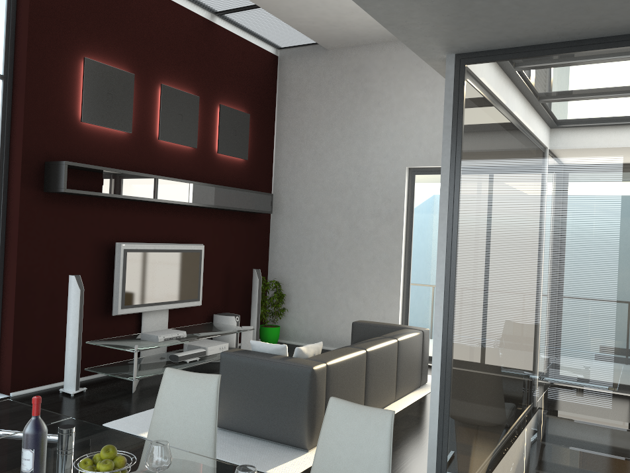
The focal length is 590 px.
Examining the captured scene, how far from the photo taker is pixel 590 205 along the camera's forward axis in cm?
288

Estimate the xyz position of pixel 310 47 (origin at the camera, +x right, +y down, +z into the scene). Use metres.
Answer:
(-0.08, -2.91, 9.04)

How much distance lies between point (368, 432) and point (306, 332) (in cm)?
659

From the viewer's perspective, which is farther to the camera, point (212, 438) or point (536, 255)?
point (536, 255)

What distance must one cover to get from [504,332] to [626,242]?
74 centimetres

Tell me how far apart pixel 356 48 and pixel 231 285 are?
393 centimetres

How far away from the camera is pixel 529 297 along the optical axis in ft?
9.88

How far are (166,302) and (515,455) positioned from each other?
16.4 feet

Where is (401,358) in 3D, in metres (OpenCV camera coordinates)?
(0.89, 1.26, 6.07)

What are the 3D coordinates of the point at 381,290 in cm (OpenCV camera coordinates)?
(95, 77, 834)

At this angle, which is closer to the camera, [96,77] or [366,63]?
[96,77]

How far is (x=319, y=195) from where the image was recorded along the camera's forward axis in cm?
888

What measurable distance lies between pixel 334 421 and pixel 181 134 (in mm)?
5649

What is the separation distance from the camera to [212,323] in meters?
7.95

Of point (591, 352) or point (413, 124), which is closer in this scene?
point (591, 352)

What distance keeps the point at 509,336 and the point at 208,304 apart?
5.64m

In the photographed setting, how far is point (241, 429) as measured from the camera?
4.79m

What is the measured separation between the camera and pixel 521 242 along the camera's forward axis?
3038 mm

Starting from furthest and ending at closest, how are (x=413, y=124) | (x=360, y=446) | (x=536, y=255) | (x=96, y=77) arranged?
1. (x=413, y=124)
2. (x=96, y=77)
3. (x=536, y=255)
4. (x=360, y=446)

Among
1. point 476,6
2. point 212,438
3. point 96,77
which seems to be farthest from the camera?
point 96,77

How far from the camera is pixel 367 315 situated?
27.7ft

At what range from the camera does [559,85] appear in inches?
117

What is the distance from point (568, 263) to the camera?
9.59 ft
